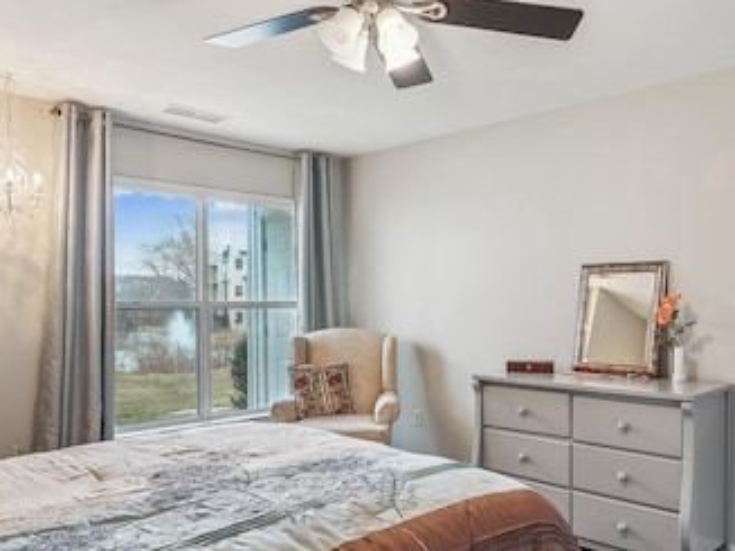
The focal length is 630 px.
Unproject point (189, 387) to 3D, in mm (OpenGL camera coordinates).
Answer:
(-1215, -804, -4597)

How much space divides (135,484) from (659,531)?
221 cm

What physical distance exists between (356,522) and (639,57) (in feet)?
8.41

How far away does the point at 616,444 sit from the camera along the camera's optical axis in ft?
9.41

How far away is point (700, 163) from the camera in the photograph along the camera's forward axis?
10.3ft

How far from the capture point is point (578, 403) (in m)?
3.03

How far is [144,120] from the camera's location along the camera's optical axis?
4375 millimetres

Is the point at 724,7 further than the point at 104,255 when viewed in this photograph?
No

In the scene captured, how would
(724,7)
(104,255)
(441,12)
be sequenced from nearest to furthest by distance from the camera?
(441,12)
(724,7)
(104,255)

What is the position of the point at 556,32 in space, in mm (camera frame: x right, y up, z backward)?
(608, 765, -1997)

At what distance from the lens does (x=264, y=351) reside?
16.4 feet

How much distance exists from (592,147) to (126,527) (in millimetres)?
3114

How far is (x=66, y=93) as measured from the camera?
389cm

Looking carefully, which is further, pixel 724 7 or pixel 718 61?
pixel 718 61

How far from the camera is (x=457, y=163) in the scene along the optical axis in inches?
175

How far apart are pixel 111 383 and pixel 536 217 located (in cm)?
279

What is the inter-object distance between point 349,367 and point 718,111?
285 cm

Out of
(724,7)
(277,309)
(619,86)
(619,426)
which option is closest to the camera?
(724,7)

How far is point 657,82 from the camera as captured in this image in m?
3.29

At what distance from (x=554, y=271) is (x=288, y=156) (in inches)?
92.6

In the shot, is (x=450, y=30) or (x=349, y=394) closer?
(x=450, y=30)

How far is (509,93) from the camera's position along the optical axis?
3569 mm

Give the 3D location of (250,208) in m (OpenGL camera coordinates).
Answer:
(-0.85, 0.49, -5.00)
